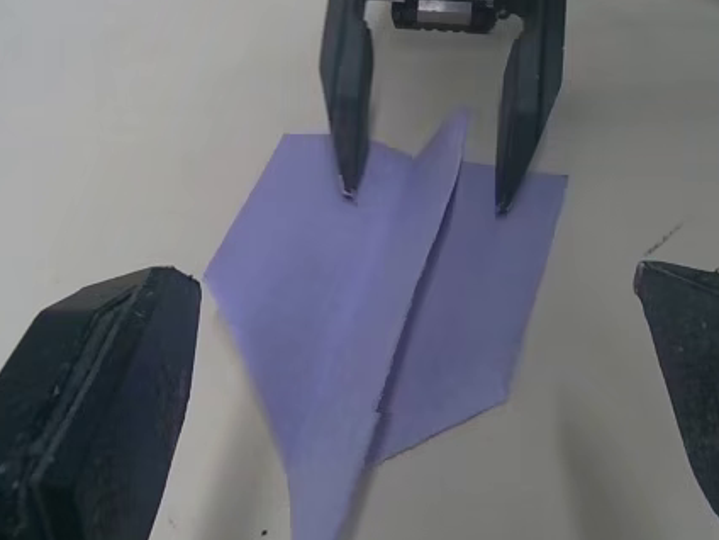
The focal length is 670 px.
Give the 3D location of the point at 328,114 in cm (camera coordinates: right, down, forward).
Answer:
(-1.0, -4.8, 20.6)

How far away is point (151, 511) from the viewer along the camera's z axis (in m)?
0.081

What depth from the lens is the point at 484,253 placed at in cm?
19.4

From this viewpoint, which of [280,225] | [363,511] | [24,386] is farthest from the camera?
[280,225]

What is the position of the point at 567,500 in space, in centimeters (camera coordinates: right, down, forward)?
(4.8, 5.2, 15.6)

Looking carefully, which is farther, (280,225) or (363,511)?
(280,225)

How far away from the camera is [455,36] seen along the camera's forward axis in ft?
0.816

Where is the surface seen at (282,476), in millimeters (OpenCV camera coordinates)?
(-19, 50, 167)

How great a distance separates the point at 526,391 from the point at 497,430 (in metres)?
0.013

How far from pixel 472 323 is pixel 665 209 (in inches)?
2.67

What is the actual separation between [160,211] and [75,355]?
162 millimetres

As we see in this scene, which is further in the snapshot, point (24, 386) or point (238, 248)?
point (238, 248)

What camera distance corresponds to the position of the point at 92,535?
63mm

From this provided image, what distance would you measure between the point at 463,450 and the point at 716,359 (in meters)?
0.092

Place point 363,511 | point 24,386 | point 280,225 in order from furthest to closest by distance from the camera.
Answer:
point 280,225
point 363,511
point 24,386

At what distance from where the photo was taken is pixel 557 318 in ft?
0.592

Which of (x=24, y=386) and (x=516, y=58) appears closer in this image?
(x=24, y=386)

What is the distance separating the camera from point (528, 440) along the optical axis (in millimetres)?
165

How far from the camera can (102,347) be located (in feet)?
0.229

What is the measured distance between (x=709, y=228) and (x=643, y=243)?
0.064ft

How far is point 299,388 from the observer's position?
0.182m

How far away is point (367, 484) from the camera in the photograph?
16.4 cm
